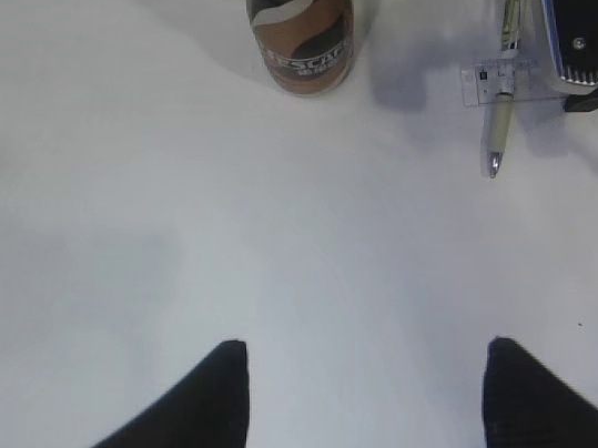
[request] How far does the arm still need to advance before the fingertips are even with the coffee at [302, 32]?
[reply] about 19.2 cm
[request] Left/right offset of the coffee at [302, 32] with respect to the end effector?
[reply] left: 3.0 cm
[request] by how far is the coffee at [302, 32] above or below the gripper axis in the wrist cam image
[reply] up: 6.9 cm
